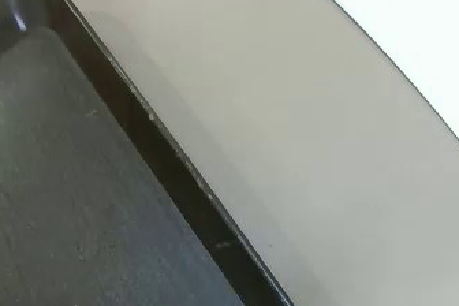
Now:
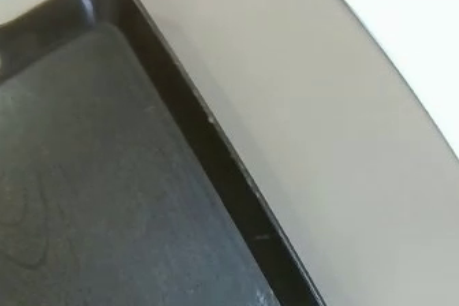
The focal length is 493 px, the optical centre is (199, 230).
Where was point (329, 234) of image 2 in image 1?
[305, 232]
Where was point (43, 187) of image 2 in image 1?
out of view
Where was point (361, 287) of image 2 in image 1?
[347, 291]
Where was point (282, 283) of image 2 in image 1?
[251, 296]
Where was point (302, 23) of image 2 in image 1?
out of view
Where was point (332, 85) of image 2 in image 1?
[293, 60]
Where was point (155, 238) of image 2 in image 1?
[107, 258]
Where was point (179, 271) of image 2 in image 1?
[137, 292]
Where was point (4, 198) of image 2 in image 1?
out of view
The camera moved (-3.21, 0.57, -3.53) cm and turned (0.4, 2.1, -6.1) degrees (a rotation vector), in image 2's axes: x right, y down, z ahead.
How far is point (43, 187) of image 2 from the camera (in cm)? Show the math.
Match in image 1: out of view, so can't triangulate
Depth by eye ≈ 29.6 cm
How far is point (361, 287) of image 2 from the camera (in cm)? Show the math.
Match in image 1: (347, 291)
Lens distortion: too large to triangulate
Depth by eye ≈ 27.1 cm
